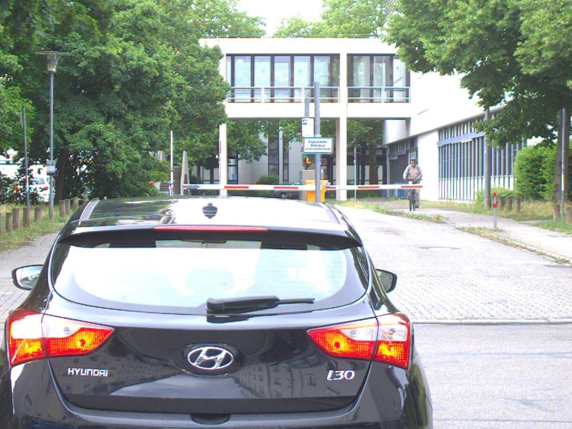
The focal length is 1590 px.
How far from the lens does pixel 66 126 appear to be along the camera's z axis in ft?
167

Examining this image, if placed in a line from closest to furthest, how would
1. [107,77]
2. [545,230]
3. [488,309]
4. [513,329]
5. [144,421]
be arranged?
[144,421] < [513,329] < [488,309] < [545,230] < [107,77]

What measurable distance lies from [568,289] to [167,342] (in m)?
16.4

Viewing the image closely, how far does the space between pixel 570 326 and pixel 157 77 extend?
3434 cm

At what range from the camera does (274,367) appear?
578cm

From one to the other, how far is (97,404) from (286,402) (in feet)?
2.23

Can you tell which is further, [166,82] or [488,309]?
[166,82]

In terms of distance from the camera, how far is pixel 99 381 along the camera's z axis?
5.80 meters

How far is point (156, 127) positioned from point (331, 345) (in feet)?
154

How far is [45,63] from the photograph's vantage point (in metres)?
50.3

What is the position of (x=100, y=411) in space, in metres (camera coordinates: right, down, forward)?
(-0.68, 0.72, 5.80)

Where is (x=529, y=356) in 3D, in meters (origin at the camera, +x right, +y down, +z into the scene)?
(2.17, 1.26, 14.27)

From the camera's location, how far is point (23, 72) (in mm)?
50083

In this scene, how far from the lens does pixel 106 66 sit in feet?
164

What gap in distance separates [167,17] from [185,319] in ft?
156

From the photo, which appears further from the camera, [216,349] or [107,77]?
[107,77]

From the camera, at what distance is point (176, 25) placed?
5314cm

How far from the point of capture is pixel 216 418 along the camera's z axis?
574cm

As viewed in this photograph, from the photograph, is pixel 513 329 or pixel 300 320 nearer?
pixel 300 320

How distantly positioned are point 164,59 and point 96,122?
2.97 meters

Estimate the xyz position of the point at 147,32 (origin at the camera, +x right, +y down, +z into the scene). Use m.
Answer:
(-4.61, -5.99, 52.48)

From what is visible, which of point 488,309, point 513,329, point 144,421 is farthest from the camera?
point 488,309

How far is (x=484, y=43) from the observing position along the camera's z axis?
43596 millimetres
